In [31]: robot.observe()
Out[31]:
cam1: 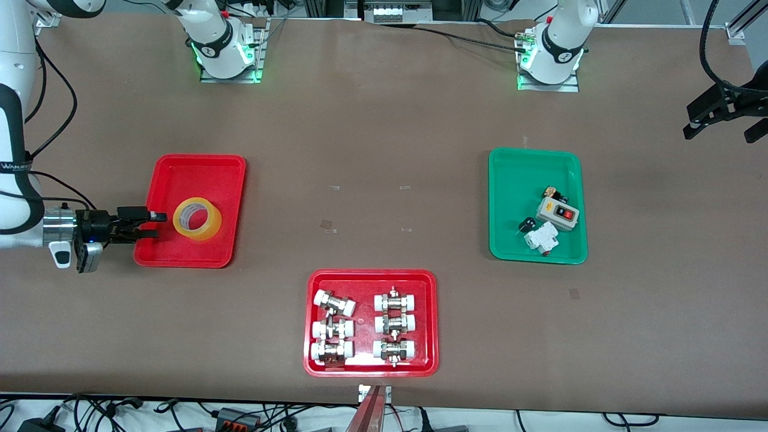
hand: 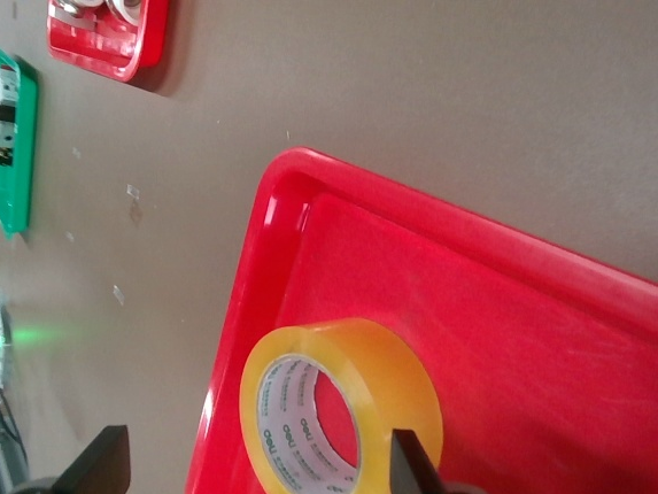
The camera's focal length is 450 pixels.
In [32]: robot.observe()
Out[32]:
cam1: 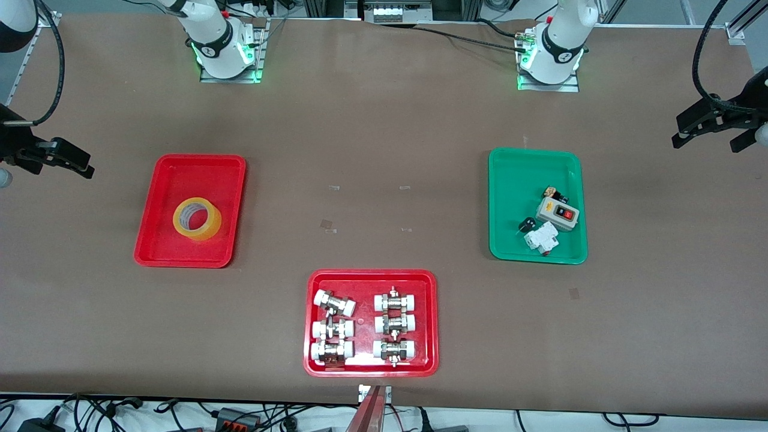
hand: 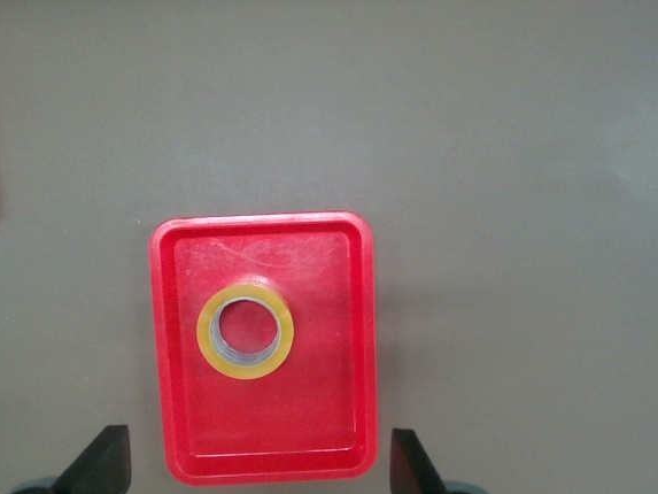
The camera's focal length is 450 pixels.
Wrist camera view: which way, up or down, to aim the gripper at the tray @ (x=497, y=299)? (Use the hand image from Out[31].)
It has to go up to point at the tray @ (x=497, y=299).

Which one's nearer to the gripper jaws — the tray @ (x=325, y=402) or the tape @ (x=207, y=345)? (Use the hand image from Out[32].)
The tape is nearer.

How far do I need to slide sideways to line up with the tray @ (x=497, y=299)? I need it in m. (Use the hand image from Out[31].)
0.106m to the right to line up with the tray @ (x=497, y=299).

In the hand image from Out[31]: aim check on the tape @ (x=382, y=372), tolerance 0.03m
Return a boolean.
False

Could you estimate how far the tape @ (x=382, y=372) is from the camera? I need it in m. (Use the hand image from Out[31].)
Depth: 0.218m.

